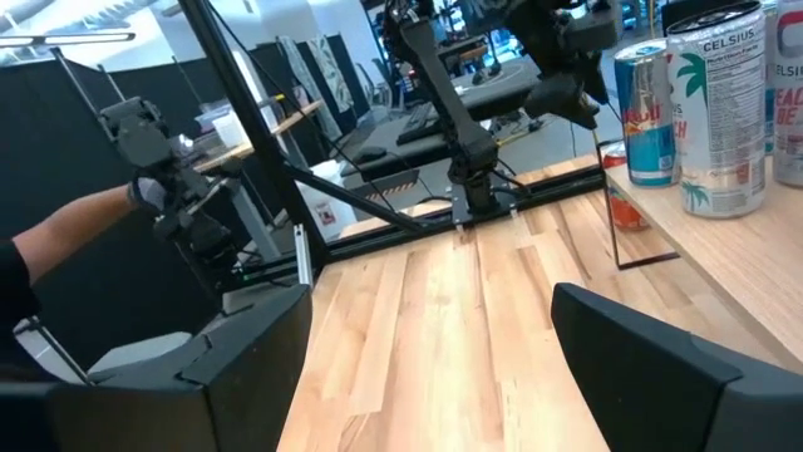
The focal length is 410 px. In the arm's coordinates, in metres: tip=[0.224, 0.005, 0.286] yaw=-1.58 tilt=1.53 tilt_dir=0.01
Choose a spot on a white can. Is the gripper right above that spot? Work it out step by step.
White can: at (717, 107)
Spot straight below the gripper: below the picture
Gap right in the picture ≈ 0.218 m
Gap up in the picture ≈ 0.209 m
Picture right, in the arm's axes = (cos(yaw), sin(yaw)) = (cos(-1.58), sin(-1.58)) = (-0.009, -1.000)
Picture up, in the arm's axes = (-sin(yaw), cos(yaw)) = (1.000, -0.009)
Move = gap right * picture right + gap up * picture up = 0.218 * (-0.009, -1.000) + 0.209 * (1.000, -0.009) = (0.207, -0.220) m
Goal = tip + move = (0.224, 0.005) + (0.207, -0.220) = (0.431, -0.215) m
Distance to move = sqrt(0.207^2 + (-0.220)^2) = 0.302 m
Lined up (within 0.02 m)? 0.302 >= 0.02, so no
